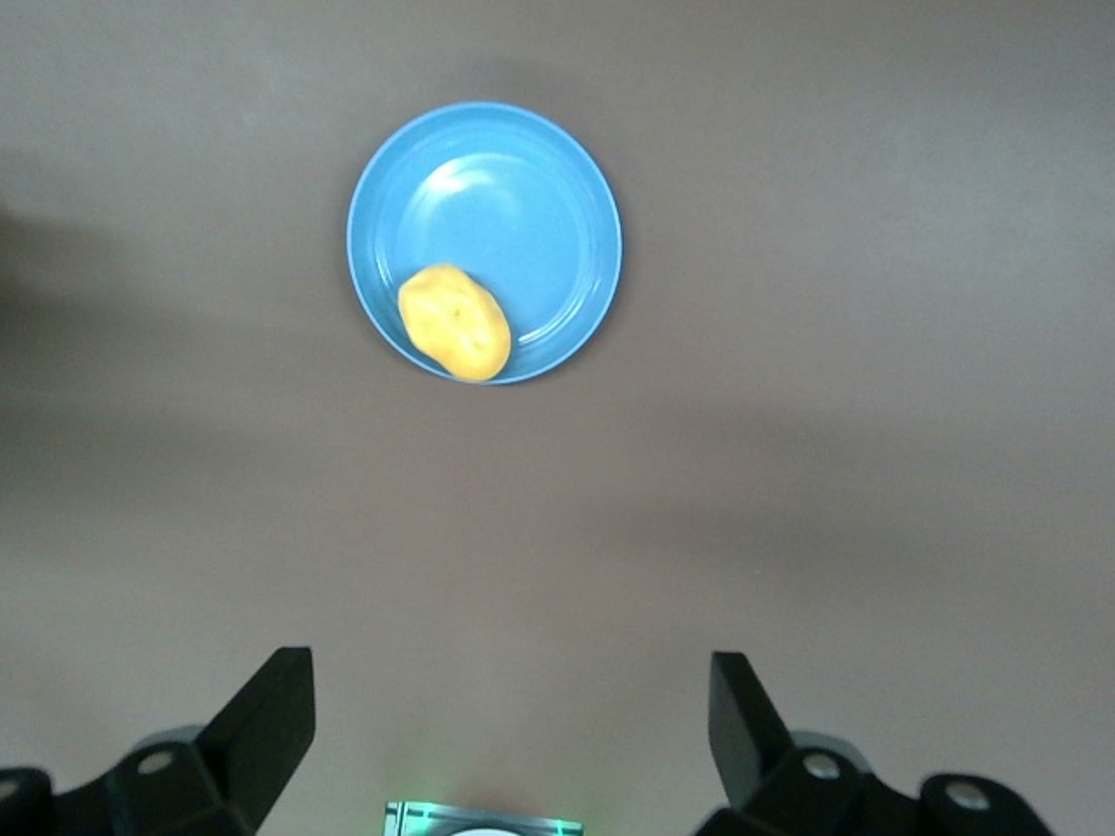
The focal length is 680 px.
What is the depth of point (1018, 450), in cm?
56.1
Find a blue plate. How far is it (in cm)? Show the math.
Location: (481, 187)
Opposite edges: (347, 242), (621, 242)
Span in pixels = 621 − 347 = 274 px
Real span ≈ 19.8 cm
Distance from the camera = focal length × real span ÷ span in pixels = 680 × 19.8 ÷ 274 = 49.1 cm
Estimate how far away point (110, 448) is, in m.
0.549
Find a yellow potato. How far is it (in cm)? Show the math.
Location: (455, 321)
Opposite edges: (406, 283), (504, 361)
Span in pixels = √((504 − 406)² + (361 − 283)²) = 125 px
Real span ≈ 8.8 cm
Distance from the camera = focal length × real span ÷ span in pixels = 680 × 8.8 ÷ 125 = 47.9 cm
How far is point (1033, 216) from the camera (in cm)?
51.0
